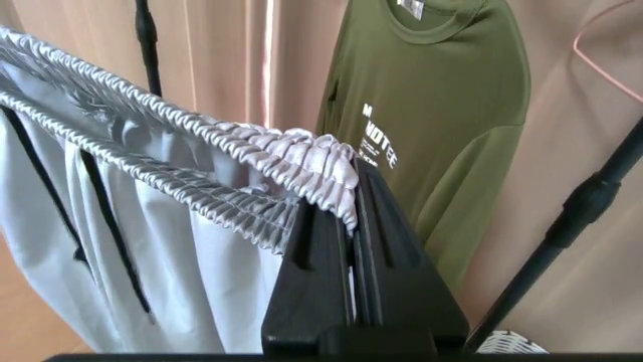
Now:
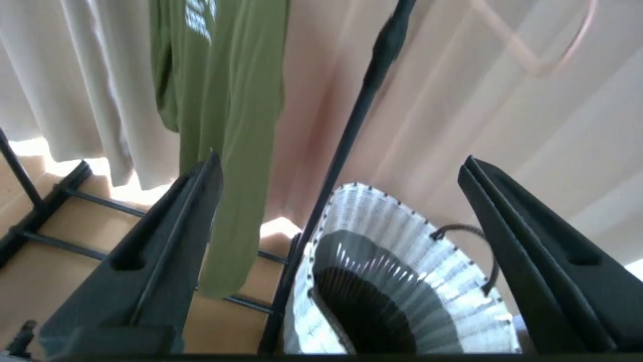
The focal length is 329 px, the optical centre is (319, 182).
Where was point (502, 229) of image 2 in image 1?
on the gripper
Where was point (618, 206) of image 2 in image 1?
out of view
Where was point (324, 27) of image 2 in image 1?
hidden
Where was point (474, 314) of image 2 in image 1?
out of view
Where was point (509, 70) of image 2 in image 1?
out of view
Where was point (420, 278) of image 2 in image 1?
out of view
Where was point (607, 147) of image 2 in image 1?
out of view
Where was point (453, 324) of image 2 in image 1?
out of view
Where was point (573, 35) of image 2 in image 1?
out of view
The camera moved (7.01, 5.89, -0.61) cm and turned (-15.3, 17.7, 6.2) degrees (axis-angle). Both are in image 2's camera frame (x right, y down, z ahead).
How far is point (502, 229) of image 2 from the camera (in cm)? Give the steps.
Match in image 1: it moves with the camera, so can't triangulate
Depth ≈ 14.3 cm
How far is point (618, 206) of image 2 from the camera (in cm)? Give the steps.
Match in image 1: out of view, so can't triangulate
Depth ≈ 78.3 cm
